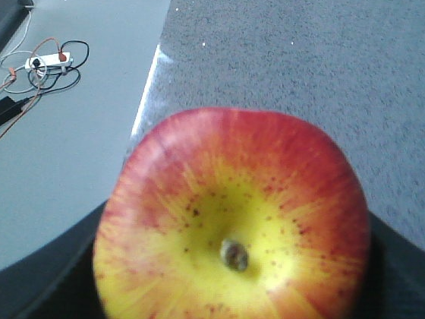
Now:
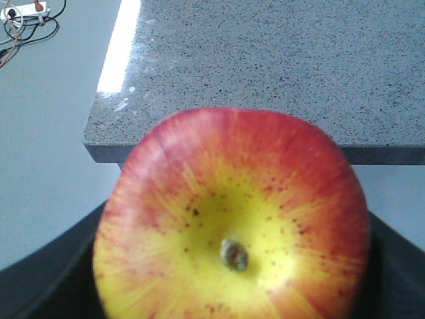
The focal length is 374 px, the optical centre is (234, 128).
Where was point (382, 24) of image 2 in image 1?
[408, 111]
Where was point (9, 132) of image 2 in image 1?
[26, 182]
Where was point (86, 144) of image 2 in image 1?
hidden
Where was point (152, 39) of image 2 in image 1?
hidden
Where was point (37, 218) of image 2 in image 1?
hidden
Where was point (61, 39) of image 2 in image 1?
[82, 89]
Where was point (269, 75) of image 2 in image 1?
hidden
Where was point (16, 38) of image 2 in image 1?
[38, 87]
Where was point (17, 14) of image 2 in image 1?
[41, 64]
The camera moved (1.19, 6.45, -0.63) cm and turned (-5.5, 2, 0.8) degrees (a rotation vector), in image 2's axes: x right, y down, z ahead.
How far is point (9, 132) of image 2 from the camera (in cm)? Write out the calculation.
Match in image 1: (26, 182)
Lens distortion: small
Corrected for the turn = (26, 182) rotated by (5.5, -2, -0.8) degrees = (11, 149)
Disparity in y = 149 - 132 = 17 px
Pixels from centre = 149 - 128 = 21 px
Depth = (focal length · move down - pixels from centre · move ahead) / disparity = (374 · 6.45 - 21 · (-0.63)) / 17 = (2412.3 - (-13.23)) / 17 = 2425.53 / 17 = 142.7 cm
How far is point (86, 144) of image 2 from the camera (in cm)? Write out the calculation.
Match in image 1: hidden, so can't triangulate
Depth ≈ 39.7 cm
